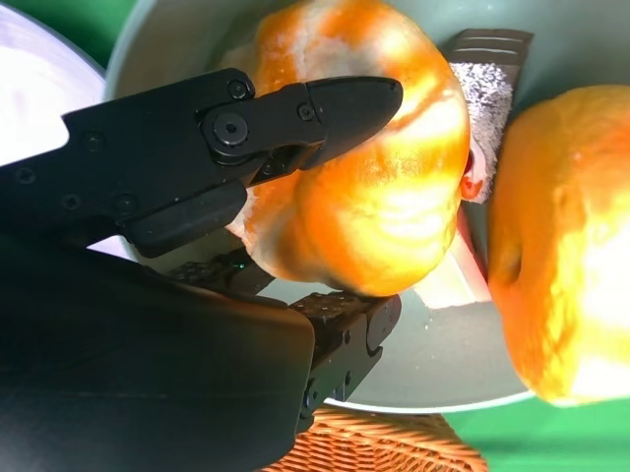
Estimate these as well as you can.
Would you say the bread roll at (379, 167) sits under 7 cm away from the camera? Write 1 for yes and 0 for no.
0

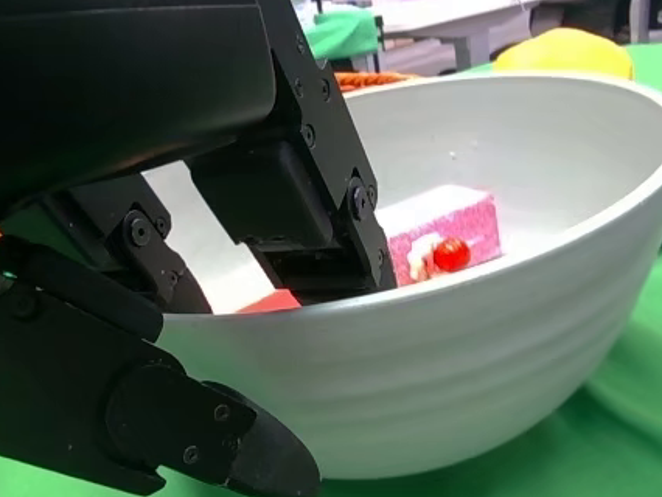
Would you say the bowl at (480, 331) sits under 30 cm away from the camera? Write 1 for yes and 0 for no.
1

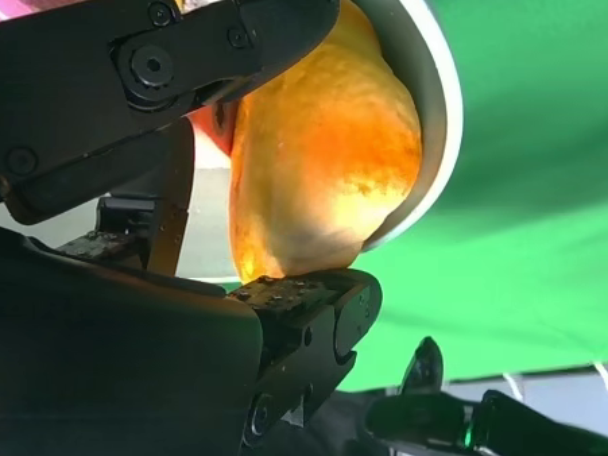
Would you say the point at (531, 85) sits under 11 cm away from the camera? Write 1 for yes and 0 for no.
0

